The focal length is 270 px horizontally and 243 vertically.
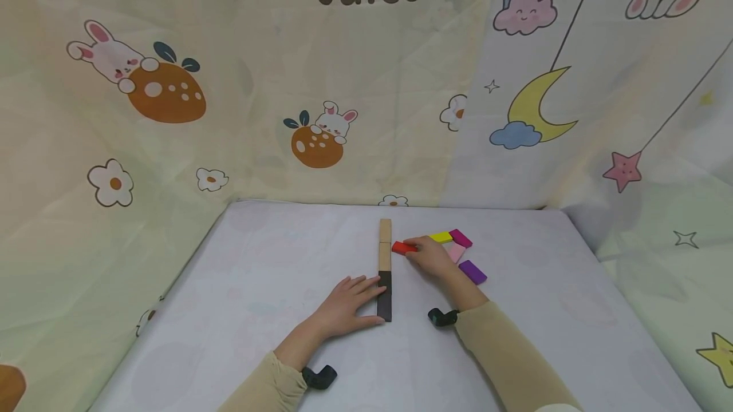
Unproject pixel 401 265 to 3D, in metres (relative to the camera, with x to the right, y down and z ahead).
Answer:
(0.087, 0.158, 0.636)

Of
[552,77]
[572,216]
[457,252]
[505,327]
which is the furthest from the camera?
[572,216]

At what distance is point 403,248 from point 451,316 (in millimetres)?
208

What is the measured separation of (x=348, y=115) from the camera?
57.1cm

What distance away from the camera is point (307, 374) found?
45.0cm

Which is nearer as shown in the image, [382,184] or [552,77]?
[552,77]

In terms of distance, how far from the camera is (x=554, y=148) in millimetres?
678

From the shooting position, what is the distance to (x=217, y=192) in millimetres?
761

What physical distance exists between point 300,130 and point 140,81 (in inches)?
11.76

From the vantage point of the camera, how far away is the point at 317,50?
1.603 ft

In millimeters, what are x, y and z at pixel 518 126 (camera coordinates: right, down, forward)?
(338, -194, 589)

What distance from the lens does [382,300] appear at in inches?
22.43

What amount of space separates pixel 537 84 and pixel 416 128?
24.3 centimetres

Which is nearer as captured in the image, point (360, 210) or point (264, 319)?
point (264, 319)

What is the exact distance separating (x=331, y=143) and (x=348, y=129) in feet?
0.187

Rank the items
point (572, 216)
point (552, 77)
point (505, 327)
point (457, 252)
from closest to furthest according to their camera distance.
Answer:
point (505, 327) → point (552, 77) → point (457, 252) → point (572, 216)

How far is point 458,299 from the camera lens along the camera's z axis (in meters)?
0.503

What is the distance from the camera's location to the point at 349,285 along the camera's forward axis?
1.901 feet

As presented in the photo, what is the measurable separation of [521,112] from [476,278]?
0.409 meters

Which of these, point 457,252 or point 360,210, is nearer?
point 457,252

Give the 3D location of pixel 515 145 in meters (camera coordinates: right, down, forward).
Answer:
(0.351, -0.156, 0.622)

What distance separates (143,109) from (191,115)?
7.9 cm

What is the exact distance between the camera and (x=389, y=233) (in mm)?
710
